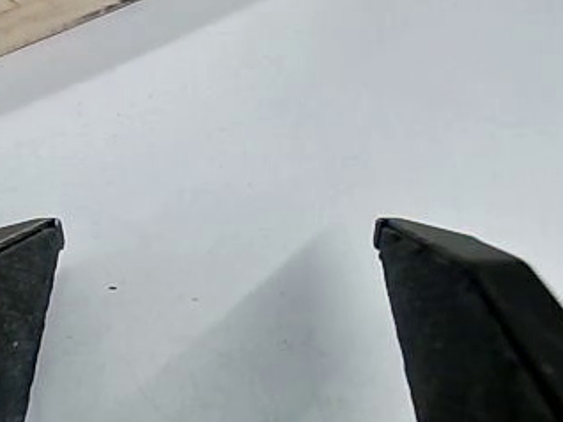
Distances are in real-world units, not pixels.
If I drew a straight line from the spot at pixel <401, 250> to the spot at pixel <30, 286>, how long would it be?
Around 6.4 centimeters, point to point.
From this vantage point, how far off is the spot at pixel <261, 119>?
Approximately 13.3 centimeters.
how far away is the spot at pixel <418, 130> from the spot at pixel <197, 410>
Estimated: 8.6 centimeters.
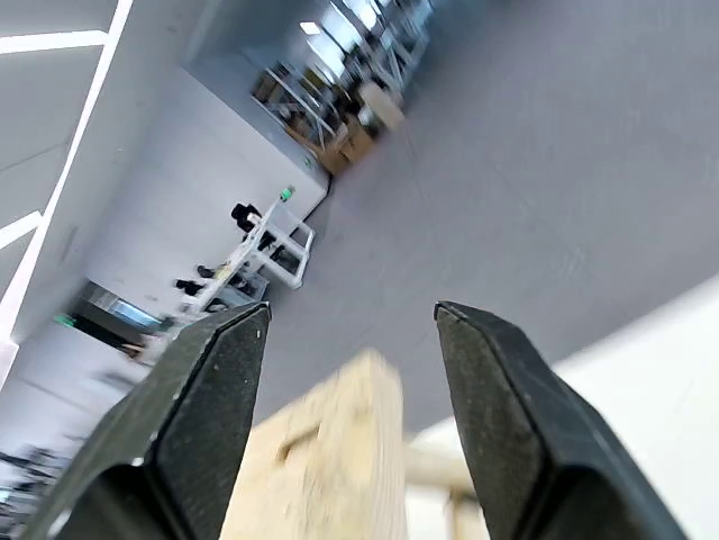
If I drew a straight line from the spot at pixel <565, 510> to the spot at pixel <634, 471>, how long would it be?
Around 1.3 centimeters, point to point.
From this vantage point, how far off is the spot at pixel <681, 387>?
Approximately 26.9 centimeters.
how far away is the spot at pixel <106, 419> from the spot at pixel <462, 410>
Estimated: 7.3 centimeters.
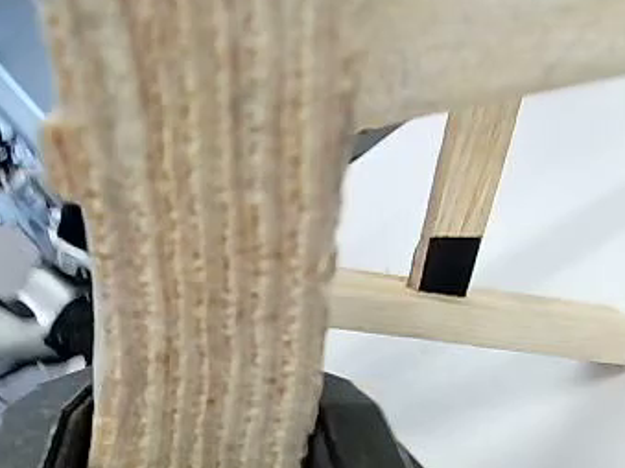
If I drew a straight line from the spot at pixel <89, 177> to the spot at pixel <87, 446>, how long would it be?
Around 3.5 centimeters, point to point.
From this vantage point, how far off is the spot at pixel <87, 446>?
Approximately 6.6 centimeters.
how far away is the spot at pixel <303, 330> from the spot at pixel <168, 244>
Estimated: 1.8 centimeters.
